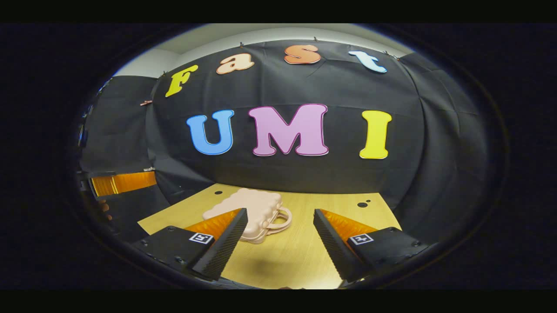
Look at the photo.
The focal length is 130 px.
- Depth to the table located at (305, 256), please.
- About 328 mm
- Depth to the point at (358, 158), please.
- About 577 mm
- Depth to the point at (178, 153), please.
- About 659 mm
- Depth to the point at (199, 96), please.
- About 560 mm
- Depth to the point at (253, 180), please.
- About 777 mm
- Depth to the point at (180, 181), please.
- About 722 mm
